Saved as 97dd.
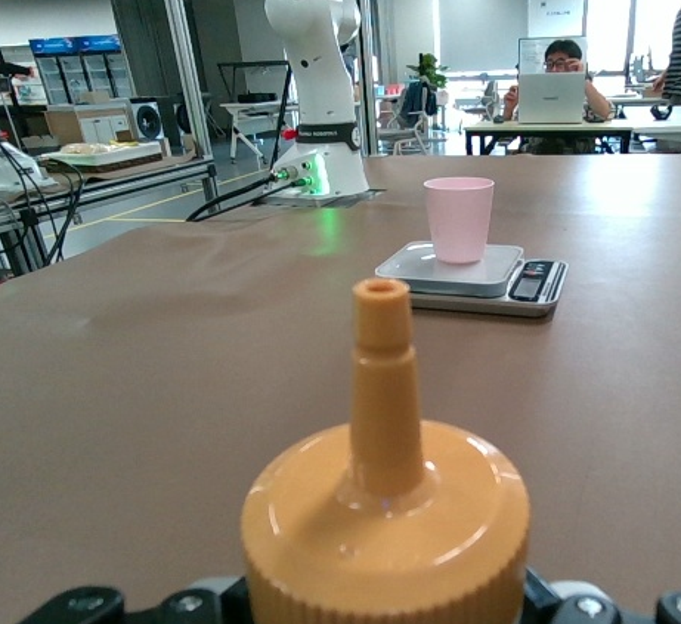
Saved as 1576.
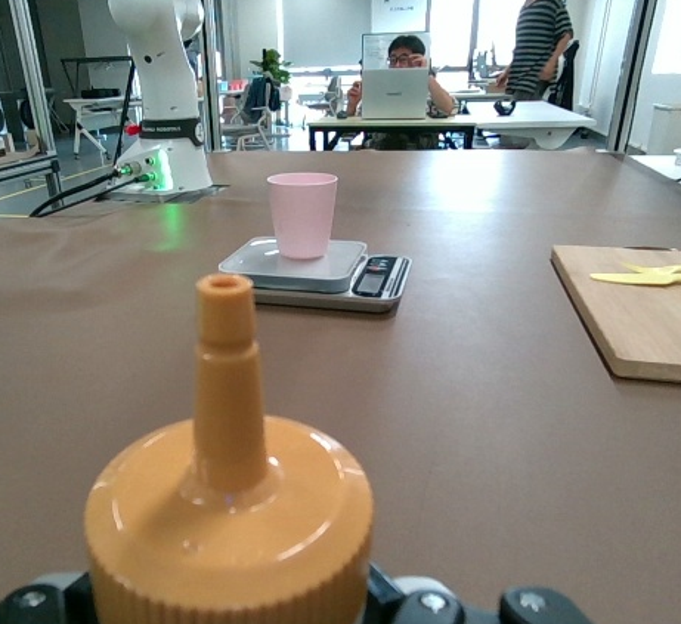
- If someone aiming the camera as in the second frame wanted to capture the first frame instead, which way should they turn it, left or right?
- left
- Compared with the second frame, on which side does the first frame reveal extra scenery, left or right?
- left
